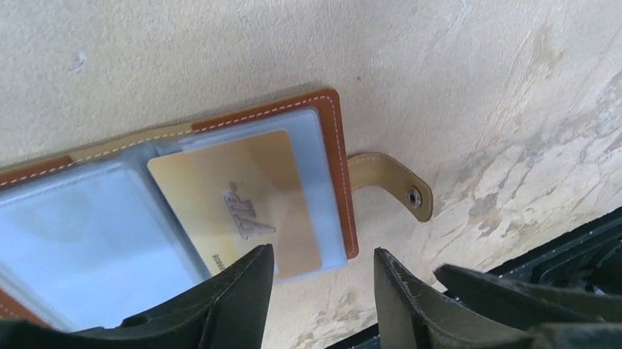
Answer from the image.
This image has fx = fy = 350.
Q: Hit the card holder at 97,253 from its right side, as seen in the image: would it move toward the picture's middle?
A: no
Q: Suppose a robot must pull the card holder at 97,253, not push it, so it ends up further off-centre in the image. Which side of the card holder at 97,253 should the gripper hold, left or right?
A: left
